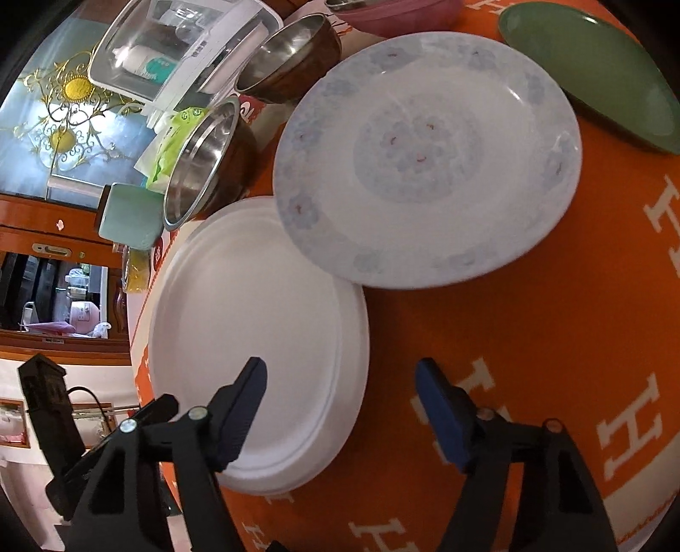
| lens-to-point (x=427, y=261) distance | 11cm |
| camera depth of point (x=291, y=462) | 13cm |
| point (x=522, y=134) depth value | 9cm |
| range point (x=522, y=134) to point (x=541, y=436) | 14cm |
